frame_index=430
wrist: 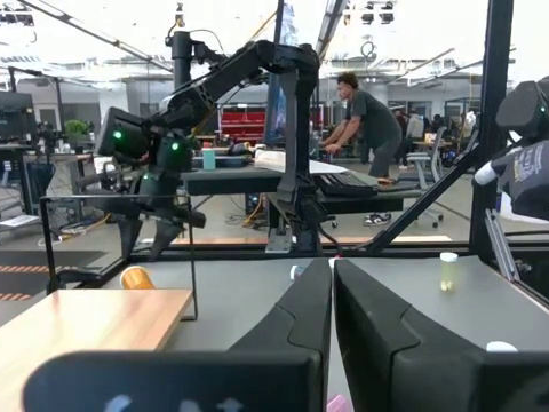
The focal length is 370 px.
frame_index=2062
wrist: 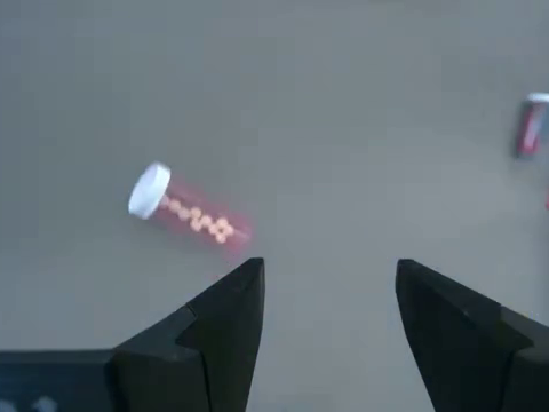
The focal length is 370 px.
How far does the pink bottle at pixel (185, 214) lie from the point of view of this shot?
About 0.21 m

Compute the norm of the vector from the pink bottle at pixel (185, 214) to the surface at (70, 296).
About 0.07 m

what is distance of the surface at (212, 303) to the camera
About 0.08 m

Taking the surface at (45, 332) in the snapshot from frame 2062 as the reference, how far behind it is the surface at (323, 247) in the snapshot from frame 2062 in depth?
About 0.07 m

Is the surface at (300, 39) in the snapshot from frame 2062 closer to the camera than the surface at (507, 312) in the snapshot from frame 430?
Yes

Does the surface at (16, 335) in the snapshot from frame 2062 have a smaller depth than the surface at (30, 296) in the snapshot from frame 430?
Yes

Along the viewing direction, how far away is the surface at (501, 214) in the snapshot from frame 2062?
About 0.37 m

